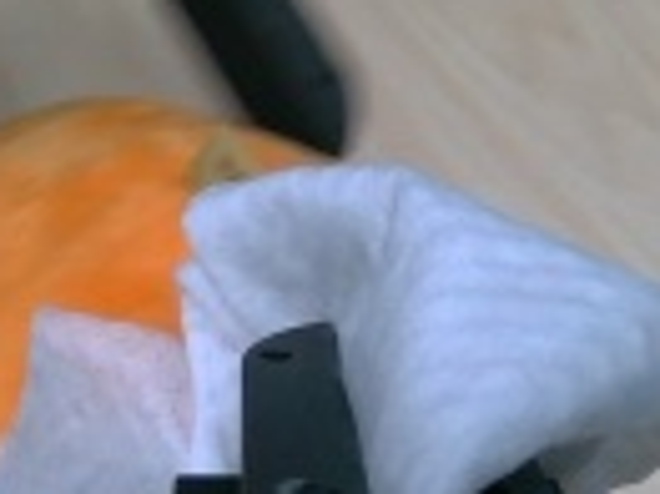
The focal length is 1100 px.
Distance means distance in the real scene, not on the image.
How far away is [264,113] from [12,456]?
80mm

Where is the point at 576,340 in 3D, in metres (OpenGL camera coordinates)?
(0.021, -0.008, -0.094)

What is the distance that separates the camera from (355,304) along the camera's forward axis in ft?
0.363

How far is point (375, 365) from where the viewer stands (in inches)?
3.79

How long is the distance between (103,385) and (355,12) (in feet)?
0.752

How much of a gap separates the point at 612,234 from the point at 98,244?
176 mm

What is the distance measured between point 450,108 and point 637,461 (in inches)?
8.02

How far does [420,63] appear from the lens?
31.1 centimetres

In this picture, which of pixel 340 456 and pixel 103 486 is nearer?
pixel 340 456

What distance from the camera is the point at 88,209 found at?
0.131 m

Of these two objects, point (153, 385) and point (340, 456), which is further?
point (153, 385)

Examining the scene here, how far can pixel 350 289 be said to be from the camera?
112 mm

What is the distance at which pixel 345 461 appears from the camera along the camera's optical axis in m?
0.081

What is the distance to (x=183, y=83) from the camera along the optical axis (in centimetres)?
30.3

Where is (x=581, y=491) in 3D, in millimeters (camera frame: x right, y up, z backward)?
(22, -22, -99)

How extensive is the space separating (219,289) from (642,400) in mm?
46

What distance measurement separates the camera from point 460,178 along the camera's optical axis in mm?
283

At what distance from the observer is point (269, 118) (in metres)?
0.171

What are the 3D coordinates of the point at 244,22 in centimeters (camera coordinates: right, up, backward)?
(-1.3, 3.3, -16.5)
